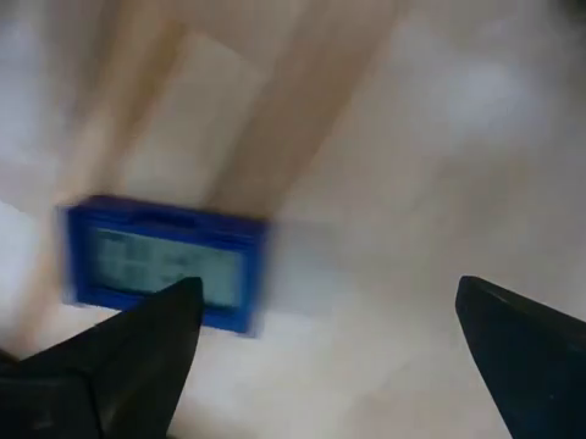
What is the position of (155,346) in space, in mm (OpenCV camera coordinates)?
(-27, 25, 77)

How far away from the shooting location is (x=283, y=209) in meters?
0.123

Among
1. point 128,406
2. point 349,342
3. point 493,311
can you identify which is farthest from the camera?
point 349,342

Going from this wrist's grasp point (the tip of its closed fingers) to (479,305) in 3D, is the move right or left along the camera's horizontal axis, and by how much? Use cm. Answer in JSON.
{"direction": "right", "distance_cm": 3.4}

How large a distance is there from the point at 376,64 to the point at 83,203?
9.7cm

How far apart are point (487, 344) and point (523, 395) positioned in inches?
0.53

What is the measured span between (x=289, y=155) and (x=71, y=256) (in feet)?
0.242

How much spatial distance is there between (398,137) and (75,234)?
99mm

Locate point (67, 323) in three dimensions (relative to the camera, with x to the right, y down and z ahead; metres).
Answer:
(-0.086, 0.040, 0.150)

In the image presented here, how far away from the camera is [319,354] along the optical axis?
14.1 centimetres

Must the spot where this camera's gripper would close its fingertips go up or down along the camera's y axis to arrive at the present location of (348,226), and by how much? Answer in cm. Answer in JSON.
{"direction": "up", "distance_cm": 1.8}

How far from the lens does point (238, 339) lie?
0.469 ft

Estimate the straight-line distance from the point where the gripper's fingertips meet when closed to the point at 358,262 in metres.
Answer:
0.020

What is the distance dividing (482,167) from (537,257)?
0.112 ft

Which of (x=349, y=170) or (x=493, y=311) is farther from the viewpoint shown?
(x=349, y=170)

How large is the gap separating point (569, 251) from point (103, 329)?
126 millimetres

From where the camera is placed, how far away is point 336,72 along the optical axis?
0.106m

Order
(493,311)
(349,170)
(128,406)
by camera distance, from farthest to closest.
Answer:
(349,170)
(493,311)
(128,406)

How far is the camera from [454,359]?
0.135 m

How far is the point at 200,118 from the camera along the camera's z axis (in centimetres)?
11.5

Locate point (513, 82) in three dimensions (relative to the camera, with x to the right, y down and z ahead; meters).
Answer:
(0.057, -0.035, 0.101)

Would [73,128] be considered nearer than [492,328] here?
No

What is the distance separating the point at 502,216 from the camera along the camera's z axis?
4.52 inches

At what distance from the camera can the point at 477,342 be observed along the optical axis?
95 millimetres

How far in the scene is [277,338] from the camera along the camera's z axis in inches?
5.54

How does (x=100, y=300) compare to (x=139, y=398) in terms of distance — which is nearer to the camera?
(x=139, y=398)

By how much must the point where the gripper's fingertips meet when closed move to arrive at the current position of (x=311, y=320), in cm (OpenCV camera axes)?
(-0.5, 1.5, 2.7)
